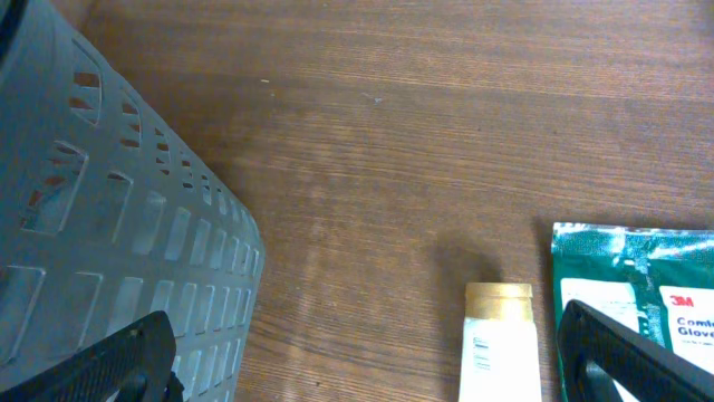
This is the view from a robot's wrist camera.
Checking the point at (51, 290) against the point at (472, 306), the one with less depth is the point at (51, 290).
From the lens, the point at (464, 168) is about 0.338 meters away.
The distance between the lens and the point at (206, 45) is 0.428 meters.
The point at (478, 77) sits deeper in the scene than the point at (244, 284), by 0.072 meters.
